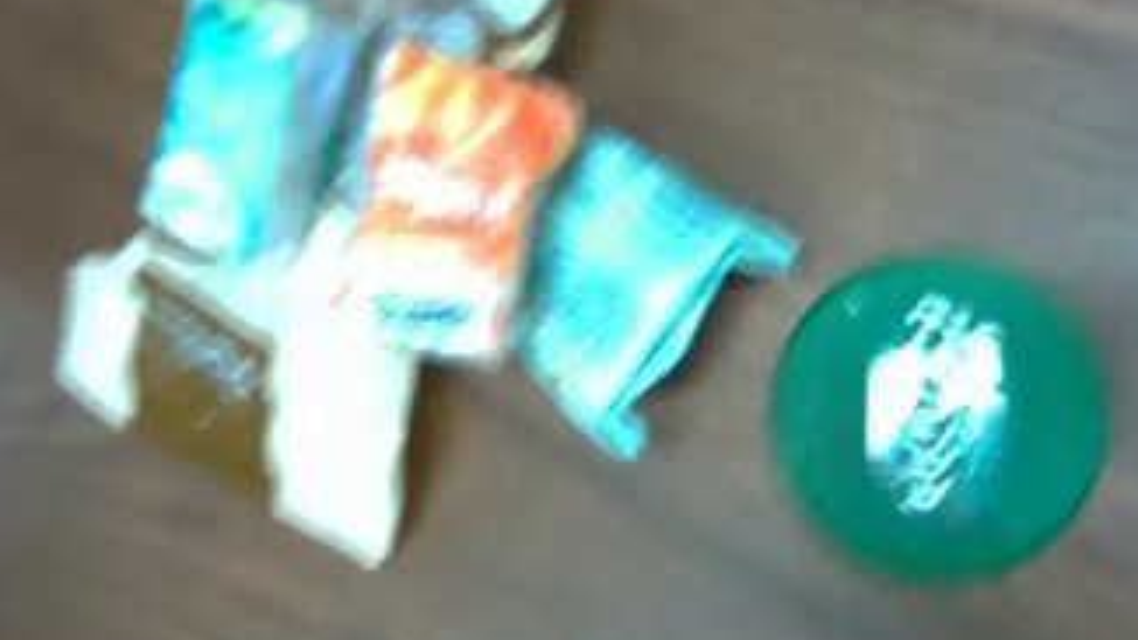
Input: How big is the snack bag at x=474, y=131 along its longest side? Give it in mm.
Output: About 74 millimetres.
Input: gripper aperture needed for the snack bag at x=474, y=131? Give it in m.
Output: About 0.043 metres.
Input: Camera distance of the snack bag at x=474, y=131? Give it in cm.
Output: About 28.6 centimetres.
